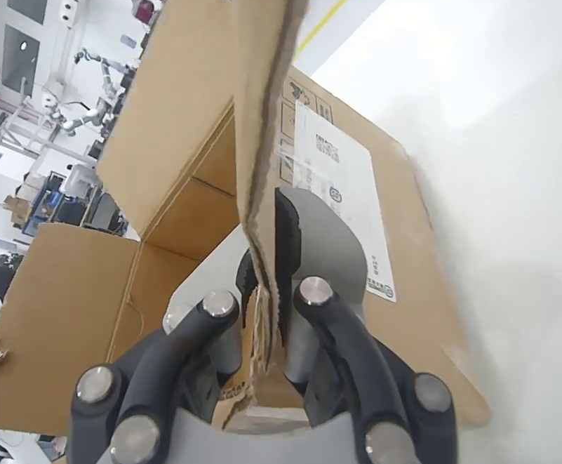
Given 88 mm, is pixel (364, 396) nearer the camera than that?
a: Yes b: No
a: Yes
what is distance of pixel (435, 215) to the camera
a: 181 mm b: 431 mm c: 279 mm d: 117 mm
c: 279 mm
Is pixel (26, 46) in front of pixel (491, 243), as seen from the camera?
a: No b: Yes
a: No
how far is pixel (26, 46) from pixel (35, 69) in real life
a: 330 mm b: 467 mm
a: 330 mm
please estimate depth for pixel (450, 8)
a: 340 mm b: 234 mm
a: 340 mm
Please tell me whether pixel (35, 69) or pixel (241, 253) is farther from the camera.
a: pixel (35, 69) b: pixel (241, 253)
a: pixel (35, 69)
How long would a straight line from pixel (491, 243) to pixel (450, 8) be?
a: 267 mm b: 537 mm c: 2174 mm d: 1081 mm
a: 267 mm
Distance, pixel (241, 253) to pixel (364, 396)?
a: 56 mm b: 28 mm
a: 56 mm
